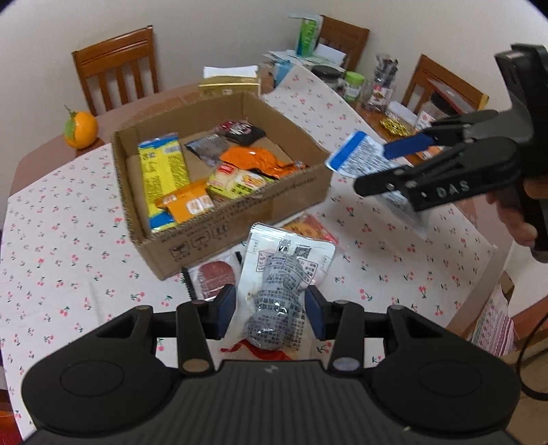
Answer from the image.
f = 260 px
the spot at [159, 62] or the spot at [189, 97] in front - The spot at [189, 97].
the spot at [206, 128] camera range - 17.0 inches.
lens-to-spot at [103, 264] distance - 10.8 inches.
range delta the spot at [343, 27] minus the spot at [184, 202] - 30.9 inches.
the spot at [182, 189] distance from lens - 11.2 inches.
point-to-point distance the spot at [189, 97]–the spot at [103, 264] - 18.2 inches.
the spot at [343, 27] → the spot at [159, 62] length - 39.9 inches.
